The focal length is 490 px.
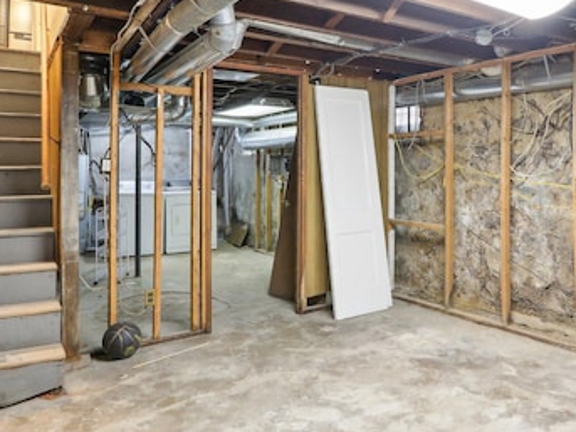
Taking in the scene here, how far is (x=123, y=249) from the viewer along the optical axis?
7716 mm

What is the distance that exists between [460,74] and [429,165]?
948 mm

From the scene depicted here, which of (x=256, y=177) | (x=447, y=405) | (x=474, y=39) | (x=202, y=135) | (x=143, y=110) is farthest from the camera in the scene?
(x=256, y=177)

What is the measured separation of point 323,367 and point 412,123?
2676 mm

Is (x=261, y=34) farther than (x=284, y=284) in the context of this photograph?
No

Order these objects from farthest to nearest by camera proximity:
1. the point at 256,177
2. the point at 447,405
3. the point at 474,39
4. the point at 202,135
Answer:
the point at 256,177, the point at 202,135, the point at 474,39, the point at 447,405

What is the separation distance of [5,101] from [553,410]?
494 cm

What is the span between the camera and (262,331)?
419cm

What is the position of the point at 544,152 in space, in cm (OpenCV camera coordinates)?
(205, -50, 357)

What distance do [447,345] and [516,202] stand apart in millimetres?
1310

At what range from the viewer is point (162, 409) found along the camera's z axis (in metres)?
2.95

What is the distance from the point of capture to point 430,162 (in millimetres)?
4675

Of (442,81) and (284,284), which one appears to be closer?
(442,81)

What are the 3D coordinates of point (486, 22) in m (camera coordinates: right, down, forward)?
(1.36, -1.33, 3.10)

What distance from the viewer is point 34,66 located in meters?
5.16

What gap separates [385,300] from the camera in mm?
4696

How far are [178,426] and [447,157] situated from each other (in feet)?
9.85

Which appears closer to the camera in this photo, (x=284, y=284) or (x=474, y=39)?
(x=474, y=39)

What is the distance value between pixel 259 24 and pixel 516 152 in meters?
2.30

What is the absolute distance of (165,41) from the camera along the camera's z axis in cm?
282

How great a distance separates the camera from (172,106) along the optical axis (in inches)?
174

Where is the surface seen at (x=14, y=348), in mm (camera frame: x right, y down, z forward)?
(-1546, 757, 3324)

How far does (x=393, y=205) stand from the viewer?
199 inches
